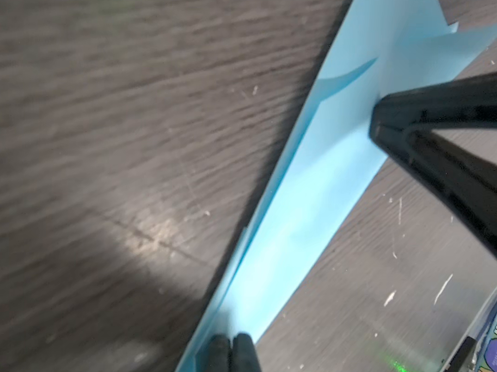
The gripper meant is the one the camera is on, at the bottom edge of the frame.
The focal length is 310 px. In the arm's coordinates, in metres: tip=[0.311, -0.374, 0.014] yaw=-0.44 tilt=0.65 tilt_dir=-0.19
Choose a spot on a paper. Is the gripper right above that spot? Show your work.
Paper: pixel (314, 181)
Going straight down, the gripper lands at: (216, 348)
Gap right in the image: about 0.039 m
Gap up in the image: about 0.044 m
Image right, in the arm's axes = (cos(yaw), sin(yaw)) = (cos(-0.44), sin(-0.44)) = (0.905, -0.426)
Image up, in the arm's axes = (-sin(yaw), cos(yaw)) = (0.426, 0.905)
Move = gap right * image right + gap up * image up = 0.039 * (0.905, -0.426) + 0.044 * (0.426, 0.905) = (0.054, 0.023) m
Goal = tip + move = (0.311, -0.374) + (0.054, 0.023) = (0.365, -0.351) m
Distance to move = sqrt(0.054^2 + 0.023^2) = 0.059 m
Lined up (within 0.02 m)? 0.059 >= 0.02, so no
